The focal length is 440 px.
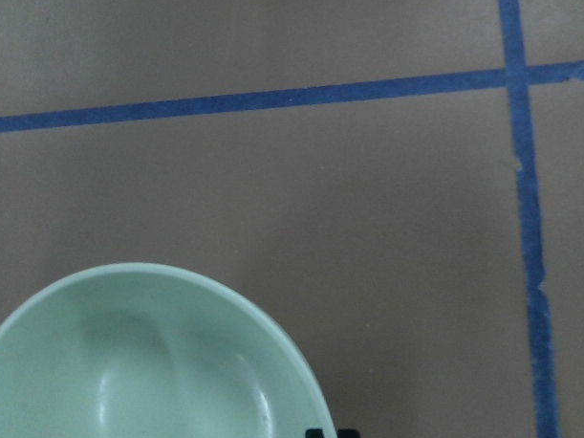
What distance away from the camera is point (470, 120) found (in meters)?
0.22

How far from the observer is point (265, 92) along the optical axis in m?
0.24

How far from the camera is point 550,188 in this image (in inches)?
8.19

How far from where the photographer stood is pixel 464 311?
0.688ft

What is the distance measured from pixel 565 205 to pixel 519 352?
0.07 meters

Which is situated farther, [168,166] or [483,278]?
[168,166]

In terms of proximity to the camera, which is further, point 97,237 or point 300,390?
point 97,237

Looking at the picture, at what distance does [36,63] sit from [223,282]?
0.18 meters

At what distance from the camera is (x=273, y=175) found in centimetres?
23.5

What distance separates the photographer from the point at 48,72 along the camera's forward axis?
269mm

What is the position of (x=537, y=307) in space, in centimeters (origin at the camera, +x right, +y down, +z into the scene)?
(11.4, 4.1, 20.4)

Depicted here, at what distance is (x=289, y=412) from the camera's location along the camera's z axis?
19.6 cm

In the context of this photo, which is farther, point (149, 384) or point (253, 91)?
point (253, 91)

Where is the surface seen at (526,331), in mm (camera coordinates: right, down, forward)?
(108, 52, 204)

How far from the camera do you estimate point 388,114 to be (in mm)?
226

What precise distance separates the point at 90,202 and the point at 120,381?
103 mm

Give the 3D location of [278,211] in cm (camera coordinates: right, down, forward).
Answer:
(-0.7, -0.4, 23.3)

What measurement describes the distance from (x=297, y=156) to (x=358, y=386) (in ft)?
0.39

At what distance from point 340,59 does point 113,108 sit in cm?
13.4

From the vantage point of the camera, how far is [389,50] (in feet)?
0.75

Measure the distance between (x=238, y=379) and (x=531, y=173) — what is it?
0.557ft
